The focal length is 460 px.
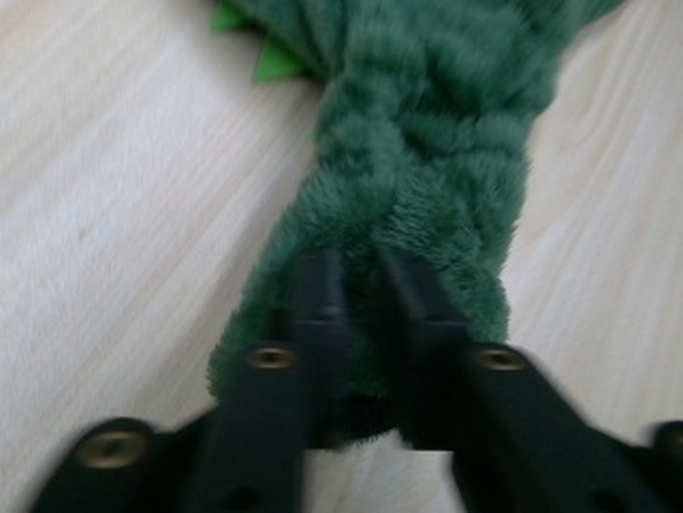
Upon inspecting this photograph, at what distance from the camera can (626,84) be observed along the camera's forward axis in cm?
17.4

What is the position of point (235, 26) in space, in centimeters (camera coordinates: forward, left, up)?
(13.5, 3.1, 6.8)

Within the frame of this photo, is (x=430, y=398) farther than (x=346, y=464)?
No

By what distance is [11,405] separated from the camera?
9.5cm

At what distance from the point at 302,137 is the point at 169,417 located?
0.080 m

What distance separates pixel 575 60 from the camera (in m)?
0.170

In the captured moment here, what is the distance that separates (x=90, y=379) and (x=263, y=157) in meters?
0.070

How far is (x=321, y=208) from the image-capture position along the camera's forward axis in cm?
10.1

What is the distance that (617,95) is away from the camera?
171 millimetres

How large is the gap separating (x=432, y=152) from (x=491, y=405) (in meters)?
0.075

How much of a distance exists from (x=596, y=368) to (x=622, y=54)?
120mm

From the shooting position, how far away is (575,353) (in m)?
0.137

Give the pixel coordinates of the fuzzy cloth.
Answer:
(430, 129)

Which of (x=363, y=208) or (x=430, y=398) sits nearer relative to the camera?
(x=430, y=398)

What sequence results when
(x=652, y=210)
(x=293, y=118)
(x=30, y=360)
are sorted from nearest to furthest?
(x=30, y=360) < (x=293, y=118) < (x=652, y=210)

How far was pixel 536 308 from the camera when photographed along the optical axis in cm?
13.7

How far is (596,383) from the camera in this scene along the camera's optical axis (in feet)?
0.448

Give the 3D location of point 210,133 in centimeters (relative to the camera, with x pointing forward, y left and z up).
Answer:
(12.4, 3.6, 3.3)
